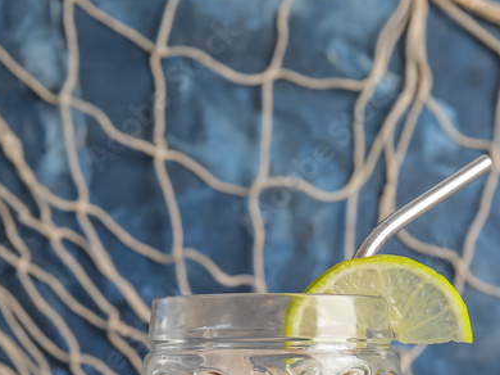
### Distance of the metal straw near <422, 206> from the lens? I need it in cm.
53.0

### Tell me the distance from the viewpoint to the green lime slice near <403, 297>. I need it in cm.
53.5

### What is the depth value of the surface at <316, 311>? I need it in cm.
50.0

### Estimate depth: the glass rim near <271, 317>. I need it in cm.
50.0

